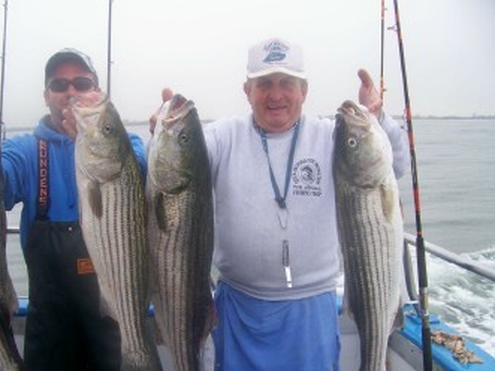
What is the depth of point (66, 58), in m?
1.885
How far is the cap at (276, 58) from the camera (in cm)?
184.0
